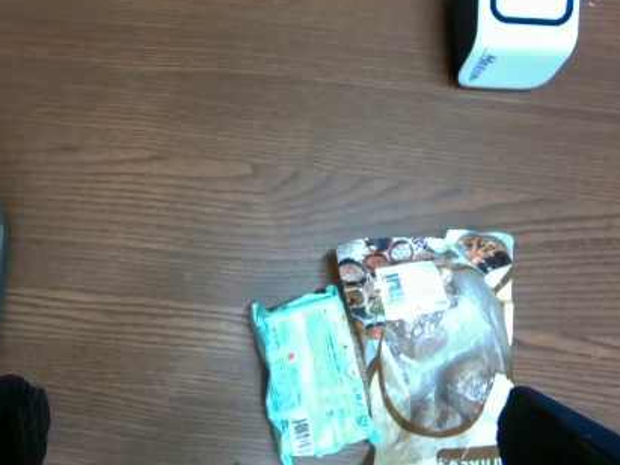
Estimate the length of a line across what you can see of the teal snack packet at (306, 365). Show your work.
True span: about 11.5 cm
Endpoints: (291, 301), (329, 454)
Apparent span = sqrt((329 - 291)^2 + (454 - 301)^2) = 158 px
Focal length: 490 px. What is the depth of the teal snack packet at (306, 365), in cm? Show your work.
Depth = focal length * true span / apparent span = 490 * 11.5 / 158 = 35.7 cm
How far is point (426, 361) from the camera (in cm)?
37.1
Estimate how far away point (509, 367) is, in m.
0.373
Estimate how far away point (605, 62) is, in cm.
48.3
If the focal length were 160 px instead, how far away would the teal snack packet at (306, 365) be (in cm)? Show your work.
Depth = focal length * true span / apparent span = 160 * 11.5 / 158 = 11.6 cm
